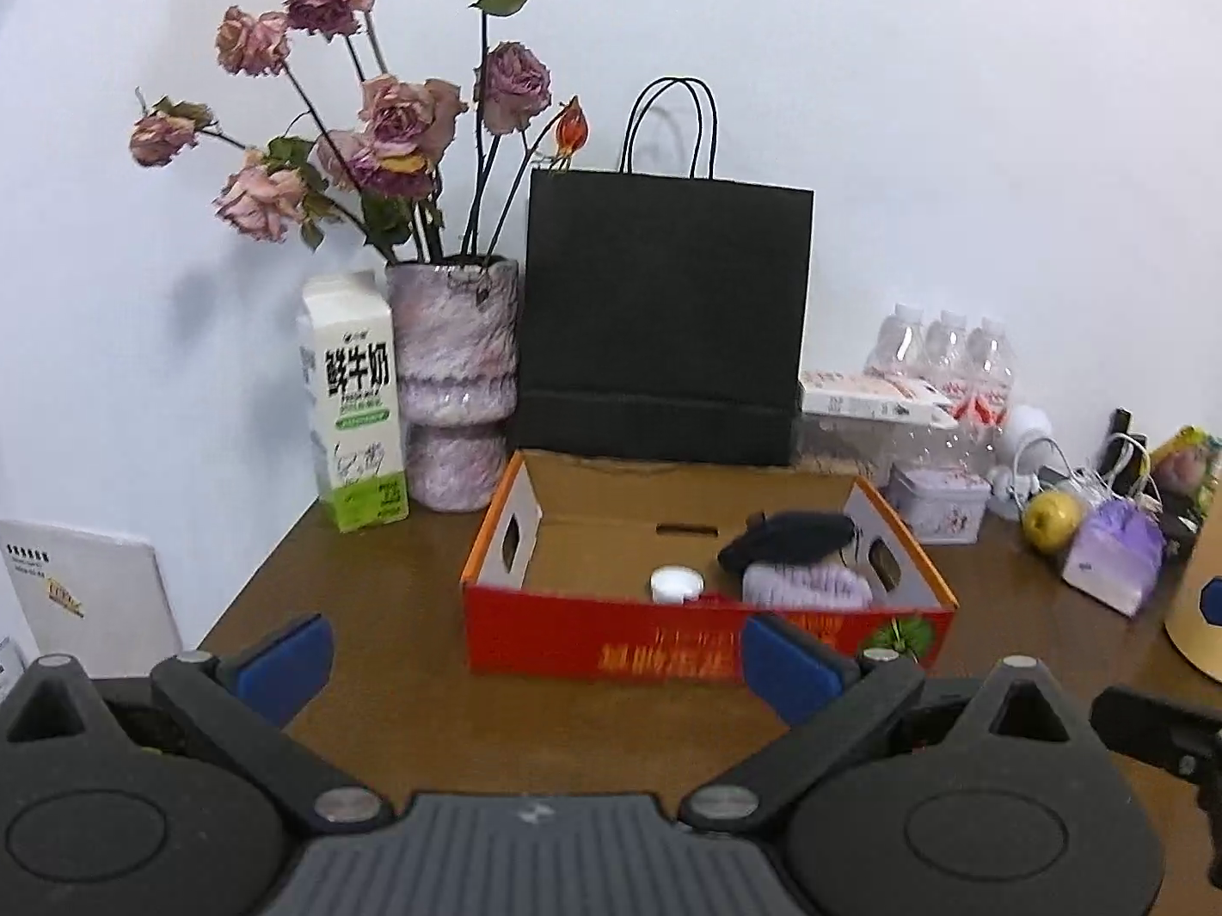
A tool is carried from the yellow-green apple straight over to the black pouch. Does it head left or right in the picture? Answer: left
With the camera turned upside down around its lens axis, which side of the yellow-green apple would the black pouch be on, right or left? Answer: right
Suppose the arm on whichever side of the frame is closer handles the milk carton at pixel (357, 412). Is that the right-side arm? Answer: no
